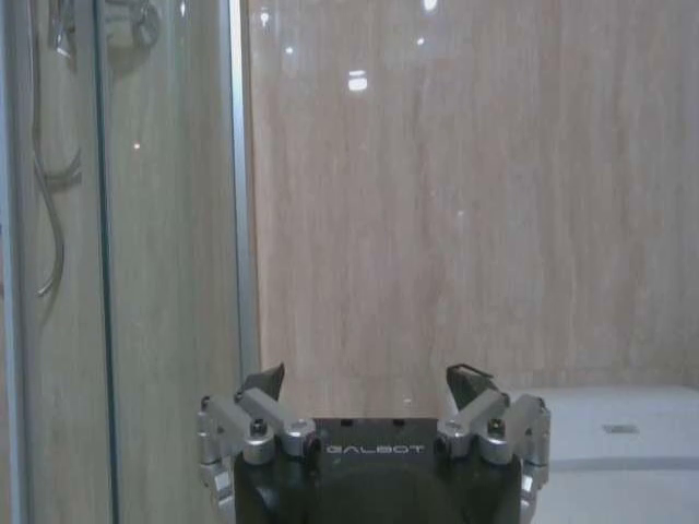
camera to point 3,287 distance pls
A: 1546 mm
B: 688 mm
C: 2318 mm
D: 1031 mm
B
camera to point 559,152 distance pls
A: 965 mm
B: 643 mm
B
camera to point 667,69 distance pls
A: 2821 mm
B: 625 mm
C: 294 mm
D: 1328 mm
B
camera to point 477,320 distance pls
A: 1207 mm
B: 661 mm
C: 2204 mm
B
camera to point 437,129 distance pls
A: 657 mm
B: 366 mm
A
